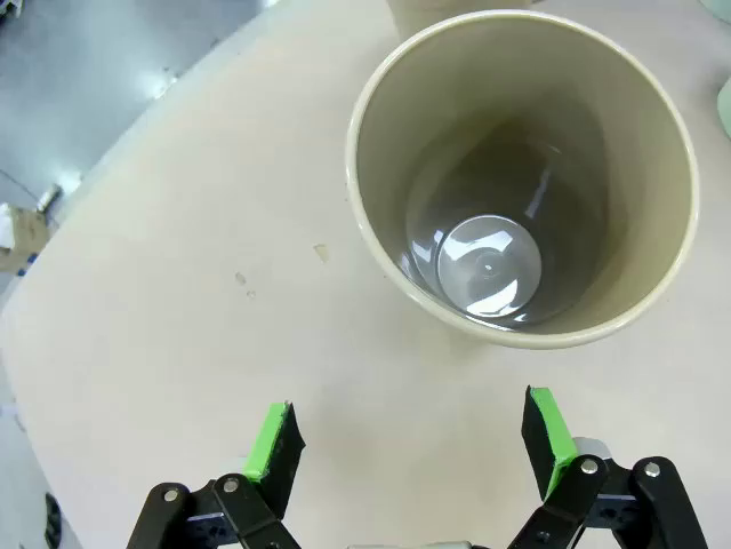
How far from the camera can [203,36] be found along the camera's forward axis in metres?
1.506

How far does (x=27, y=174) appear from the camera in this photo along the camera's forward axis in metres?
1.701

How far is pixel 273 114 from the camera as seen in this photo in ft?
0.933

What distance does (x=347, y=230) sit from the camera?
0.260m

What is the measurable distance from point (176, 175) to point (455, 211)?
217mm

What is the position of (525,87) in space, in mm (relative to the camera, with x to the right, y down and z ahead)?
(52, -63, 118)

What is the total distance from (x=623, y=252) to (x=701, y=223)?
0.171 metres

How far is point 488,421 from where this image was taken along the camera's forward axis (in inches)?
8.98

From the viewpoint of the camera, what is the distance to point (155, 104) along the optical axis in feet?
4.930

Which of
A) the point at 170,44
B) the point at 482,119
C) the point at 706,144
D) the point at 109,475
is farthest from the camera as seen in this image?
the point at 170,44

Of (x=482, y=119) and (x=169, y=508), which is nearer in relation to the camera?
(x=169, y=508)

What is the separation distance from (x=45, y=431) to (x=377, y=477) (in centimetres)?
33.5

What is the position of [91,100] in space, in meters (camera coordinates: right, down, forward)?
(-1.387, -0.915, 1.625)

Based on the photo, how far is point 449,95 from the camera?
121 millimetres

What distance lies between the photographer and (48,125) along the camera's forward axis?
1.700 meters

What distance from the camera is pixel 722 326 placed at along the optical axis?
0.655 feet

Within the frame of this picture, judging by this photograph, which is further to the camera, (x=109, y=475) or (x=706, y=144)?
(x=109, y=475)

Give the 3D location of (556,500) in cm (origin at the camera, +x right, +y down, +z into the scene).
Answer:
(4.1, 4.7, 7.4)

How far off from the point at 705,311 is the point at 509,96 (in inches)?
8.10

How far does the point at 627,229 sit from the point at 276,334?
8.29 inches

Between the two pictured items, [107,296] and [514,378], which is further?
[107,296]

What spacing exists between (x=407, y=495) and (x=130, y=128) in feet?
6.053

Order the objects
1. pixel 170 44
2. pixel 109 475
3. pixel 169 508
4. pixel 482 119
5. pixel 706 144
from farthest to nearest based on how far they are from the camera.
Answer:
pixel 170 44 > pixel 109 475 > pixel 706 144 > pixel 482 119 > pixel 169 508
